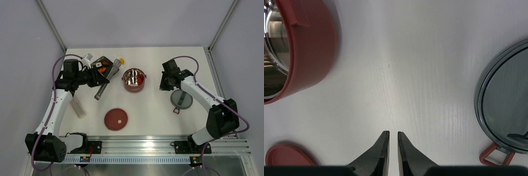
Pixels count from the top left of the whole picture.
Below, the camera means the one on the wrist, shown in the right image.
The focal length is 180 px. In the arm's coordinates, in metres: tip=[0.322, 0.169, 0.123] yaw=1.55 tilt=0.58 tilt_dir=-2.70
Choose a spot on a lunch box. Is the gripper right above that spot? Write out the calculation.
Lunch box: at (311, 50)
Spot straight below the gripper: (416, 98)
Gap right in the picture ≈ -0.102 m
Gap up in the picture ≈ 0.066 m
Picture right, in the arm's axes = (cos(yaw), sin(yaw)) = (cos(1.55), sin(1.55)) = (0.021, 1.000)
Picture up, in the arm's axes = (-sin(yaw), cos(yaw)) = (-1.000, 0.021)
Move = gap right * picture right + gap up * picture up = -0.102 * (0.021, 1.000) + 0.066 * (-1.000, 0.021) = (-0.068, -0.101) m
Target = tip + move = (0.322, 0.169) + (-0.068, -0.101) = (0.254, 0.068) m
Distance to move = sqrt((-0.068)^2 + (-0.101)^2) = 0.122 m
Lined up (within 0.02 m)? 0.122 >= 0.02, so no
